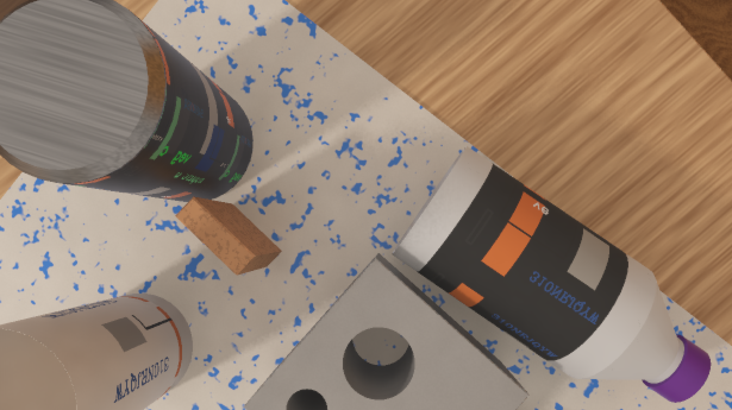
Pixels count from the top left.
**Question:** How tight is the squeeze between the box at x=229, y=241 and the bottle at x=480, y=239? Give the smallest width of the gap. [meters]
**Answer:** 0.061

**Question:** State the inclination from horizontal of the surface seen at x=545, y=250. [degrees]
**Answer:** 14

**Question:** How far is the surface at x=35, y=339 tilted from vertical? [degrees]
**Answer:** 1

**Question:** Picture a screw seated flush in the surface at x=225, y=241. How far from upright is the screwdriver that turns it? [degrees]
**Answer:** 1

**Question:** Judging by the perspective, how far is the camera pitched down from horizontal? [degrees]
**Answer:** 86

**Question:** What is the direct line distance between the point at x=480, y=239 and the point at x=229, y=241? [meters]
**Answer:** 0.111

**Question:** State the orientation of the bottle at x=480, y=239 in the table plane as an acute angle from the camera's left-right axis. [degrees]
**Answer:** 34

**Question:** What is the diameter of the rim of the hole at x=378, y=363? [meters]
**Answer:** 0.032

